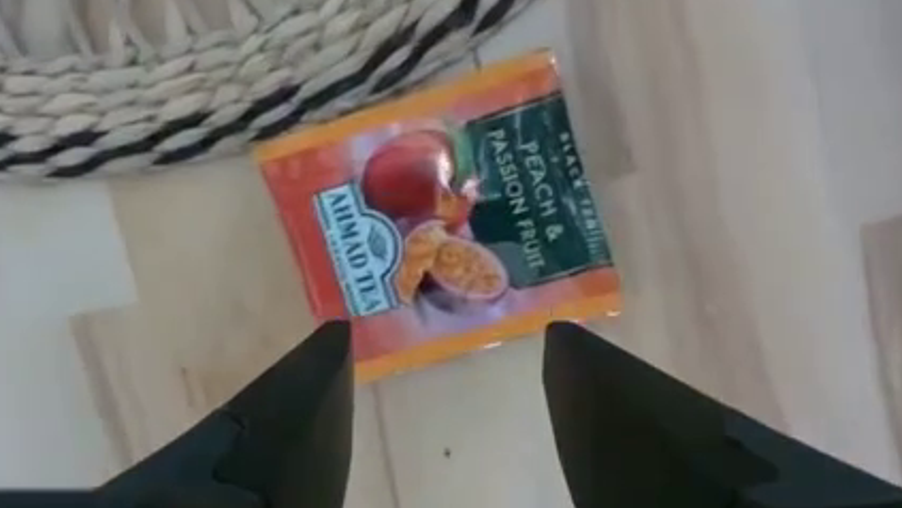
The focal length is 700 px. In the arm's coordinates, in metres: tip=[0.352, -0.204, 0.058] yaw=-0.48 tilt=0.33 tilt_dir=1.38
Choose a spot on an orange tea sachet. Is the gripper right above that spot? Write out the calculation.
Orange tea sachet: at (431, 191)
Going straight down, the gripper lands at: (451, 289)
Error right in the picture ≈ -0.005 m
Error up in the picture ≈ 0.025 m
Picture right, in the arm's axes = (cos(yaw), sin(yaw)) = (cos(-0.48), sin(-0.48)) = (0.887, -0.462)
Picture up, in the arm's axes = (-sin(yaw), cos(yaw)) = (0.462, 0.887)
Move = error right * picture right + error up * picture up = -0.005 * (0.887, -0.462) + 0.025 * (0.462, 0.887) = (0.007, 0.024) m
Goal = tip + move = (0.352, -0.204) + (0.007, 0.024) = (0.359, -0.180) m
Distance to move = sqrt(0.007^2 + 0.024^2) = 0.025 m
Lined up (within 0.02 m)? 0.025 >= 0.02, so no
